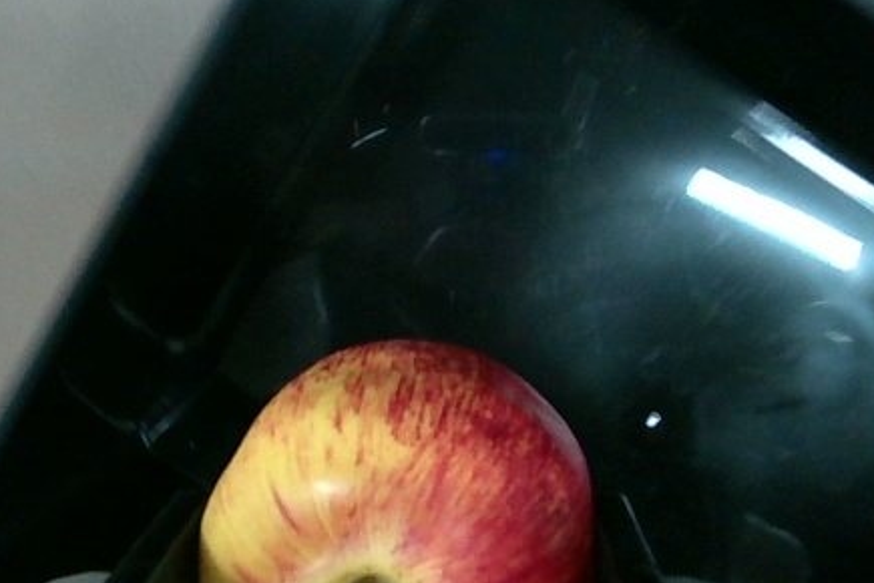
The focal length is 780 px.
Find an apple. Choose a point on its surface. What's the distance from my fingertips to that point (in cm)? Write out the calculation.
Where the fingertips would meet: at (399, 548), depth ≈ 16.4 cm
Apple: at (398, 517), depth ≈ 12.0 cm
Forward = object depth - fingertip depth = 12.0 - 16.4 = -4.4 cm
Right of the fingertips ≈ 0.3 cm
Down from the fingertips ≈ -2.2 cm
Total distance = √(forward² + right² + down²) = √((-4.4)² + 0.3² + (-2.2)²) = 4.9 cm
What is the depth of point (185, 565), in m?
0.138
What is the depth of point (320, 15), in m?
0.209
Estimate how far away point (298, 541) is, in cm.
12.1
